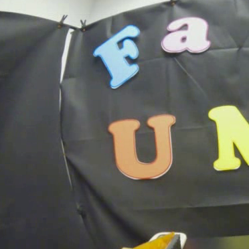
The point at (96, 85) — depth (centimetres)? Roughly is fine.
Close to 119 centimetres.
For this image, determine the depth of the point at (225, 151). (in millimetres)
It's 810 millimetres away.
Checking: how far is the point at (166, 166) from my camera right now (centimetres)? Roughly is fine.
Depth: 91 centimetres.
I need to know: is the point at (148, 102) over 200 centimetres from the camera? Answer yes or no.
no
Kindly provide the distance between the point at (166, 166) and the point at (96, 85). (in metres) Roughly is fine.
Roughly 0.63 metres in a straight line.
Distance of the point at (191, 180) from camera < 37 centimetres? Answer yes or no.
no
